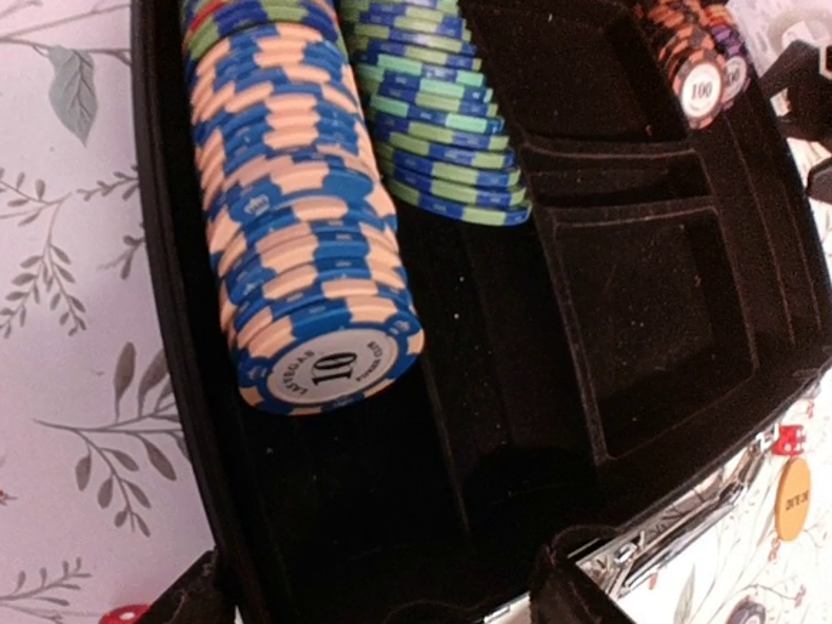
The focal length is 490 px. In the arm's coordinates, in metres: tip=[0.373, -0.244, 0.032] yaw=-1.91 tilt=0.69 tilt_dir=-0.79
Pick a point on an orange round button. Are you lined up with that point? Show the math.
Orange round button: at (792, 503)
Going straight down, the gripper lands at: (353, 549)
Gap right in the picture ≈ 0.251 m
Gap up in the picture ≈ -0.028 m, ignoring height (the point only appears above the landing spot because of the viewpoint)
Picture right, in the arm's axes = (cos(yaw), sin(yaw)) = (cos(-1.91), sin(-1.91)) = (-0.333, -0.943)
Picture up, in the arm's axes = (-sin(yaw), cos(yaw)) = (0.943, -0.333)
Move = gap right × picture right + gap up × picture up = 0.251 × (-0.333, -0.943) + (-0.028) × (0.943, -0.333) = (-0.110, -0.227) m
New position = tip + move = (0.373, -0.244) + (-0.110, -0.227) = (0.263, -0.471) m
Length of the move = √((-0.110)² + (-0.227)²) = 0.252 m
Lined up (within 0.02 m)? 0.252 ≥ 0.02, so no
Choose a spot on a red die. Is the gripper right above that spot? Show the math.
Red die: at (792, 437)
Going straight down, the gripper lands at: (353, 549)
Gap right in the picture ≈ 0.225 m
Gap up in the picture ≈ 0.012 m
Picture right, in the arm's axes = (cos(yaw), sin(yaw)) = (cos(-1.91), sin(-1.91)) = (-0.333, -0.943)
Picture up, in the arm's axes = (-sin(yaw), cos(yaw)) = (0.943, -0.333)
Move = gap right × picture right + gap up × picture up = 0.225 × (-0.333, -0.943) + 0.012 × (0.943, -0.333) = (-0.064, -0.216) m
New position = tip + move = (0.373, -0.244) + (-0.064, -0.216) = (0.309, -0.460) m
Length of the move = √((-0.064)² + (-0.216)²) = 0.225 m
Lined up (within 0.02 m)? 0.225 ≥ 0.02, so no
